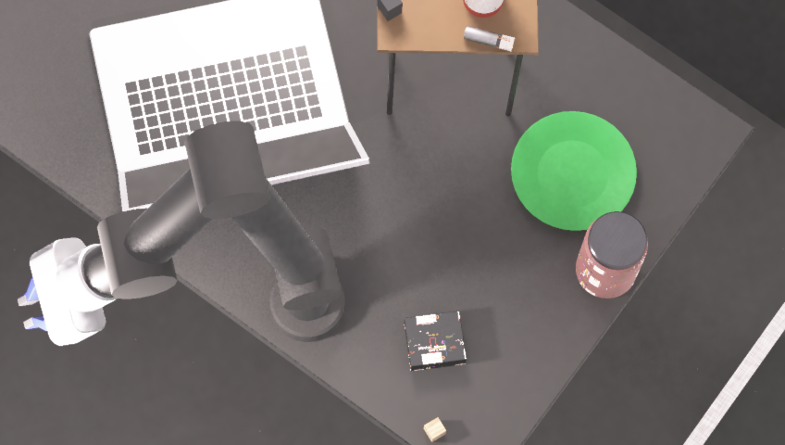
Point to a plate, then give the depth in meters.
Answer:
[573, 170], 3.174 meters

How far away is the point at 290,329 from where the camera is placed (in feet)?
10.055

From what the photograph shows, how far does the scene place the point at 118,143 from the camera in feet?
10.379

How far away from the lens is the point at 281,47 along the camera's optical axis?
10.537 ft

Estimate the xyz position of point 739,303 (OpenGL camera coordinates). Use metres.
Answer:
(0.599, -0.140, -3.886)

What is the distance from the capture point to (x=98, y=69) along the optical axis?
3.196m

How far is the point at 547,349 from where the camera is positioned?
309.9 cm

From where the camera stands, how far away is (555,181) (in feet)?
10.395

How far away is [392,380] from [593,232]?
1.138 feet

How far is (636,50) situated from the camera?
10.611 ft

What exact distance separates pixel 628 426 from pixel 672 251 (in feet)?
1.058

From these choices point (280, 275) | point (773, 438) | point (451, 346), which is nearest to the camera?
point (280, 275)

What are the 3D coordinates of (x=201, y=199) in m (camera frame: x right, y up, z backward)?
(-0.209, 0.025, -2.461)

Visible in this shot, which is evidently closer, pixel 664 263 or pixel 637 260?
pixel 637 260

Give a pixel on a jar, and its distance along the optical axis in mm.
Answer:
(611,254), 2988 mm

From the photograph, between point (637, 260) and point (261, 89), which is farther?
point (261, 89)

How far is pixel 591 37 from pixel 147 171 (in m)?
0.668

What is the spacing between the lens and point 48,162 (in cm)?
316.6

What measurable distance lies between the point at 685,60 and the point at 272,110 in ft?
3.585
